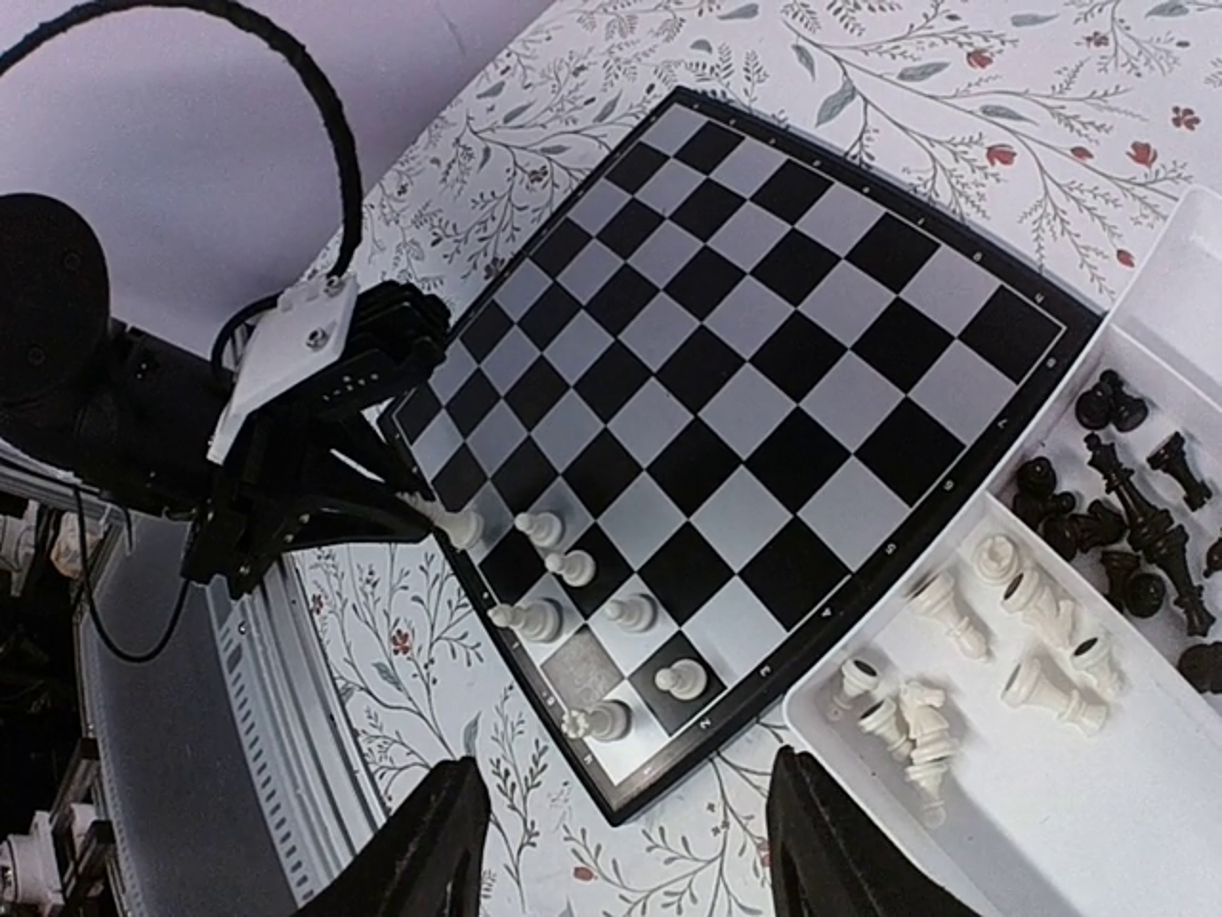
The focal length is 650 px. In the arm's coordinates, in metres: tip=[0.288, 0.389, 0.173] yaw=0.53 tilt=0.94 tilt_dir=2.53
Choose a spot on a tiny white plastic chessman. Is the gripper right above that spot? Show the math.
Tiny white plastic chessman: pixel (1028, 686)
Where the gripper would land: (828, 729)
Offset right in the picture ≈ 0.074 m
Offset up in the picture ≈ 0.006 m
Picture right, in the arm's axes = (cos(yaw), sin(yaw)) = (cos(0.53), sin(0.53)) = (0.863, 0.506)
Picture up, in the arm's axes = (-sin(yaw), cos(yaw)) = (-0.506, 0.863)
Move = offset right × picture right + offset up × picture up = 0.074 × (0.863, 0.506) + 0.006 × (-0.506, 0.863) = (0.061, 0.043) m
New position = tip + move = (0.288, 0.389) + (0.061, 0.043) = (0.349, 0.432) m
Length of the move = √(0.061² + 0.043²) = 0.075 m
Lined up (within 0.02 m)? 0.075 ≥ 0.02, so no
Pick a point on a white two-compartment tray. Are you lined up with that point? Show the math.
White two-compartment tray: pixel (1066, 822)
Where the gripper would land: (828, 729)
Offset right in the picture ≈ 0.087 m
Offset up in the picture ≈ -0.047 m
Picture right, in the arm's axes = (cos(yaw), sin(yaw)) = (cos(0.53), sin(0.53)) = (0.863, 0.506)
Picture up, in the arm's axes = (-sin(yaw), cos(yaw)) = (-0.506, 0.863)
Move = offset right × picture right + offset up × picture up = 0.087 × (0.863, 0.506) + (-0.047) × (-0.506, 0.863) = (0.099, 0.003) m
New position = tip + move = (0.288, 0.389) + (0.099, 0.003) = (0.387, 0.392) m
Length of the move = √(0.099² + 0.003²) = 0.099 m
Lined up (within 0.02 m)? 0.099 ≥ 0.02, so no
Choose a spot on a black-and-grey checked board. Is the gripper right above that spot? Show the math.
Black-and-grey checked board: pixel (753, 367)
Where the gripper would land: (828, 729)
Offset right in the picture ≈ -0.014 m
Offset up in the picture ≈ 0.148 m
Picture right, in the arm's axes = (cos(yaw), sin(yaw)) = (cos(0.53), sin(0.53)) = (0.863, 0.506)
Picture up, in the arm's axes = (-sin(yaw), cos(yaw)) = (-0.506, 0.863)
Move = offset right × picture right + offset up × picture up = -0.014 × (0.863, 0.506) + 0.148 × (-0.506, 0.863) = (-0.087, 0.121) m
New position = tip + move = (0.288, 0.389) + (-0.087, 0.121) = (0.201, 0.510) m
Length of the move = √((-0.087)² + 0.121²) = 0.149 m
Lined up (within 0.02 m)? 0.149 ≥ 0.02, so no
